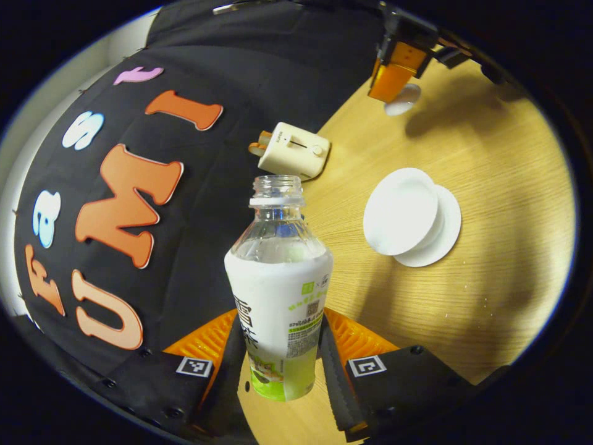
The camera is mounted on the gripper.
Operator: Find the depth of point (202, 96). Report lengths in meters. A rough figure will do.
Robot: Roughly 0.58 meters
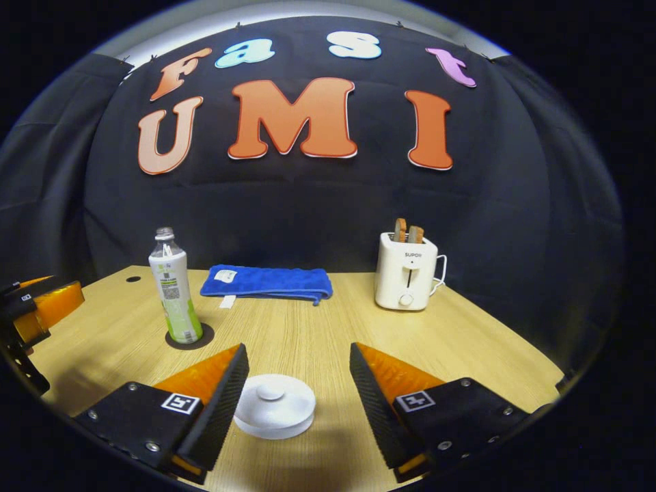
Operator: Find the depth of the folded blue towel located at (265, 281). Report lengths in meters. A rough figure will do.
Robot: Roughly 0.51 meters
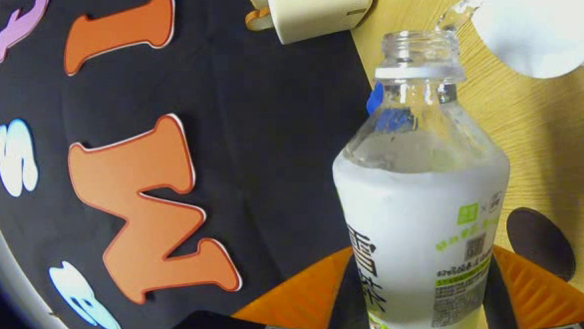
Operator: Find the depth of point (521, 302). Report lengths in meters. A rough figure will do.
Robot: Roughly 0.08 meters
